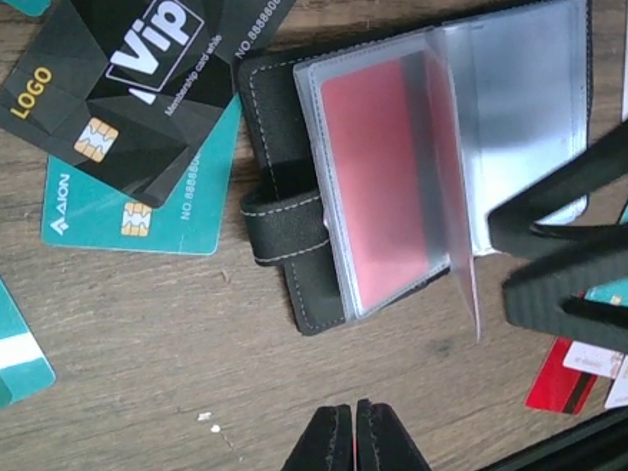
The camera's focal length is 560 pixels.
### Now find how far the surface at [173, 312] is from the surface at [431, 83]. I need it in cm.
12.2 cm

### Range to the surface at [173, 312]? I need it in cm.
19.8 cm

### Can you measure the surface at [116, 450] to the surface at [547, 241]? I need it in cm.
16.7 cm

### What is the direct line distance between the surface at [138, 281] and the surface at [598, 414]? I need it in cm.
30.4 cm

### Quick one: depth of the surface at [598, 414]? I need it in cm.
34.7 cm

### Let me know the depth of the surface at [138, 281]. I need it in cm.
18.9 cm

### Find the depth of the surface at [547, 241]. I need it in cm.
17.7 cm

